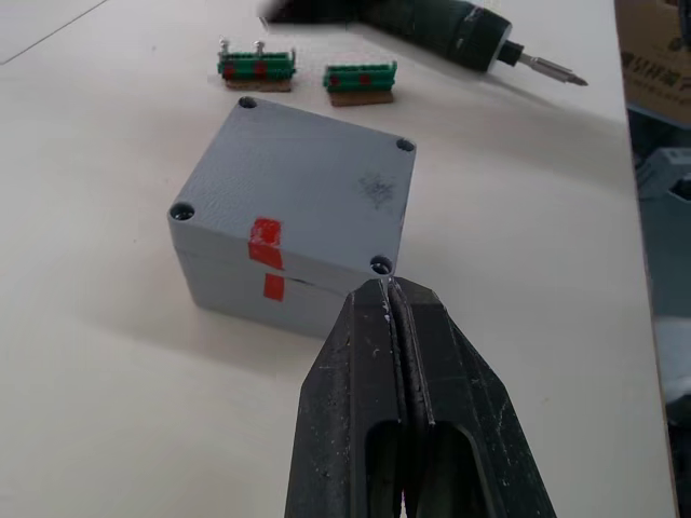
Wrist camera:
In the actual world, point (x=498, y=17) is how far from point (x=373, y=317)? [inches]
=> Estimated: 11 in.
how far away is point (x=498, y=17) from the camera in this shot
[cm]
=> About 28 cm from the camera.
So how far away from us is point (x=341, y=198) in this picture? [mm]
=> Looks like 150 mm.
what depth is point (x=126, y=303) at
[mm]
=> 170 mm from the camera.
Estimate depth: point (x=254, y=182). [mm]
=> Around 147 mm.
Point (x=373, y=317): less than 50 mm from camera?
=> nope
